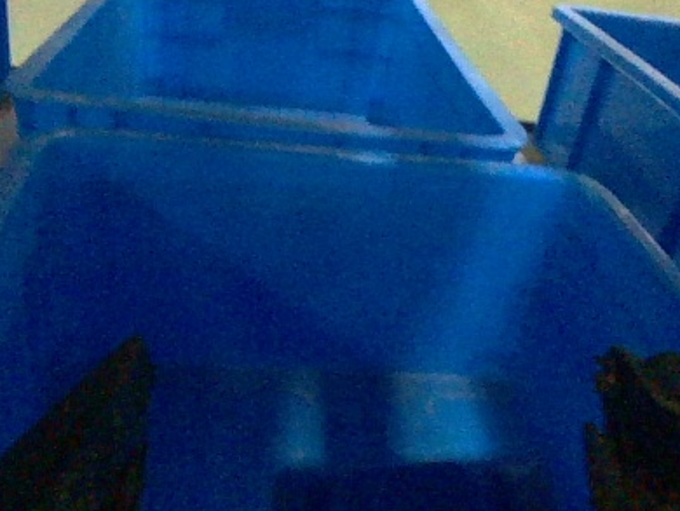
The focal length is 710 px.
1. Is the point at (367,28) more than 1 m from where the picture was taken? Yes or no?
no
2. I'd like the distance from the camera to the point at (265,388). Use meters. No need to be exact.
Somewhere near 0.45 m.
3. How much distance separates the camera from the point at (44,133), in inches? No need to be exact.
About 14 in.
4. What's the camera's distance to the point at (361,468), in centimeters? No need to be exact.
It's 42 cm away.
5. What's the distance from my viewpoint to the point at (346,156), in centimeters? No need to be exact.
The depth is 39 cm.
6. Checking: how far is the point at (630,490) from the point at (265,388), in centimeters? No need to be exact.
38 cm or so.
